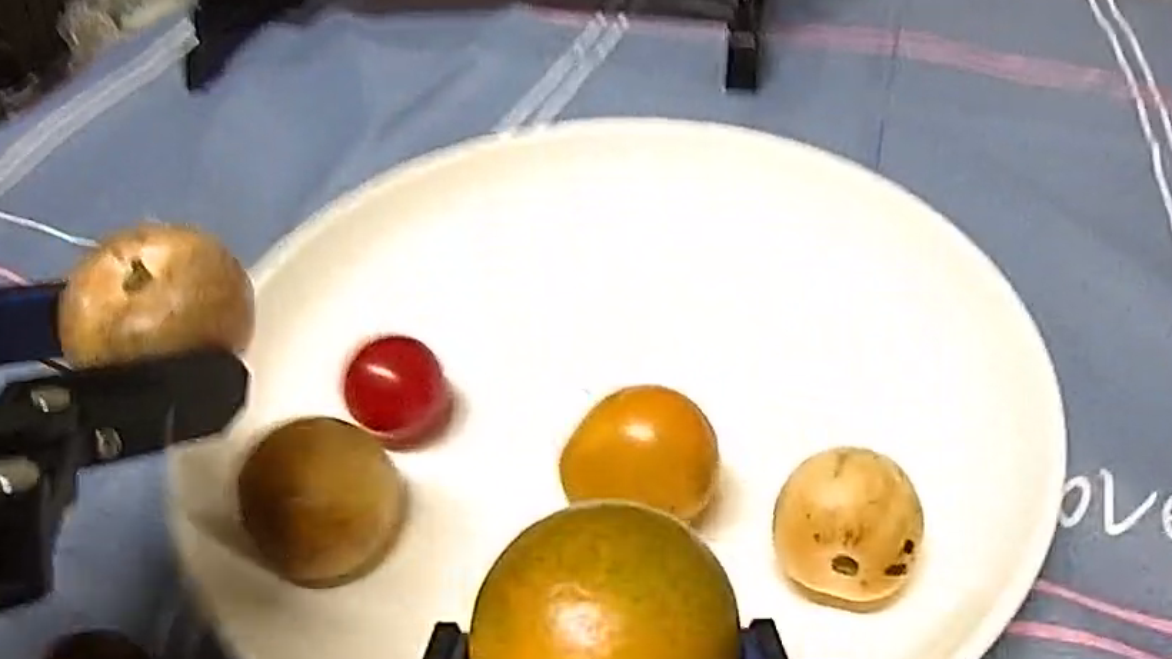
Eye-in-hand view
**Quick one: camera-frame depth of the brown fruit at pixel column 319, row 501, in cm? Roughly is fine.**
21 centimetres.

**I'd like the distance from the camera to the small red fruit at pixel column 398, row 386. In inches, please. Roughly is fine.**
10 inches.

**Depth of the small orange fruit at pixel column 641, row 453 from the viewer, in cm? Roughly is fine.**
21 centimetres.

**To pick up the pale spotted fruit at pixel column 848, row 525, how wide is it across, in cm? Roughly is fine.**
4 centimetres.

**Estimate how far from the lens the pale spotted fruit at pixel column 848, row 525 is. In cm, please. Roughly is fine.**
20 centimetres.

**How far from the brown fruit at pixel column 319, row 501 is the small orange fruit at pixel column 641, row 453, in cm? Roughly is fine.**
8 centimetres.

